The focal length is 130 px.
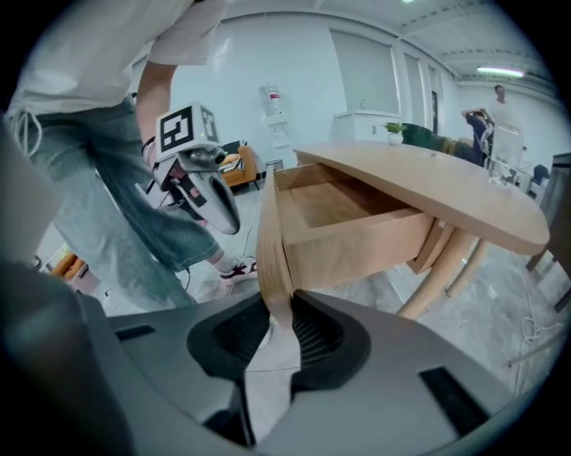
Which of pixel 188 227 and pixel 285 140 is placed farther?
pixel 285 140

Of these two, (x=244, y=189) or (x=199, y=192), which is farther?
(x=244, y=189)

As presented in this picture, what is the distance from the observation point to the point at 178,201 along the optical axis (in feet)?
0.602

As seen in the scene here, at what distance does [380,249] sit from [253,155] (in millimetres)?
2064

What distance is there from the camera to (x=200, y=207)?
16.2 centimetres

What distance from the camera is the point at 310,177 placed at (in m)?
0.388

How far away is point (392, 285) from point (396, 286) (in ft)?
0.062

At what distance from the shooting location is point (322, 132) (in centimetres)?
180.0

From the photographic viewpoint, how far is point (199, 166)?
158 mm

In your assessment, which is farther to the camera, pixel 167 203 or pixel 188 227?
pixel 188 227

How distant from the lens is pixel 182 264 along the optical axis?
0.393 metres

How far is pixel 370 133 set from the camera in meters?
1.464

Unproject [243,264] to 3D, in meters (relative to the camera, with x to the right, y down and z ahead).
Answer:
(-0.179, 0.167, 0.541)

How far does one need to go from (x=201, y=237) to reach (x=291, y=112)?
2058 mm

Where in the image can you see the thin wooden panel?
(269,241)

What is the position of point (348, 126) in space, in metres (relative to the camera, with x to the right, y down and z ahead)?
(0.865, -1.351, 1.521)

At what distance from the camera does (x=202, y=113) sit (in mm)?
128

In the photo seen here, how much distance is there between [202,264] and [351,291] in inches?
30.93
